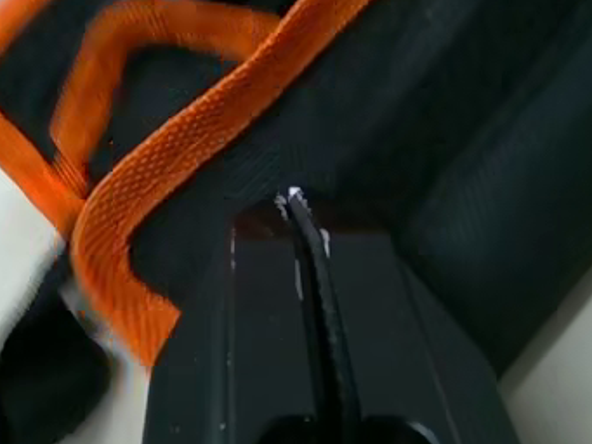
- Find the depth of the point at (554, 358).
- 9.5 cm
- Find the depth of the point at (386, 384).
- 6.2 cm
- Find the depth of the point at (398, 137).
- 10.4 cm
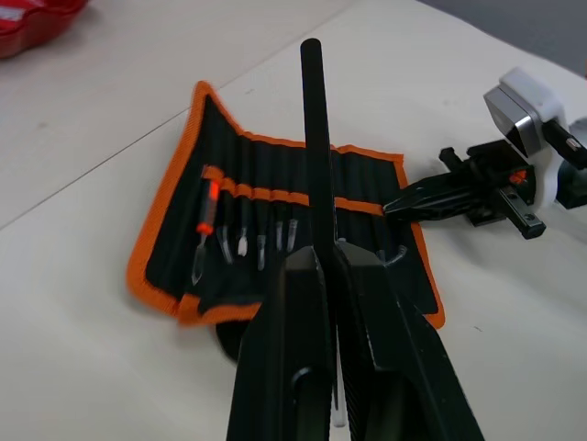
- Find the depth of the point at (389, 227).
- 27.9 cm
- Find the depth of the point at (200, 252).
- 22.7 cm
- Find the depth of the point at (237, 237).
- 24.2 cm
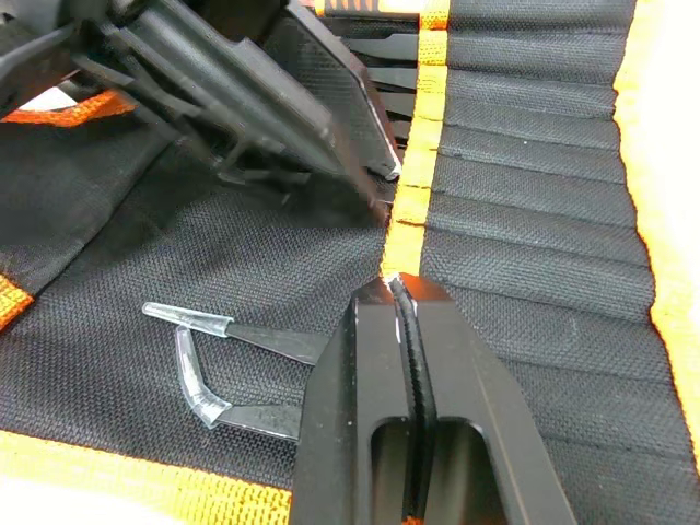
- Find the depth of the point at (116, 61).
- 9.5 cm
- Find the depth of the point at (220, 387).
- 9.2 cm
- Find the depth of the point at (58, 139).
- 13.3 cm
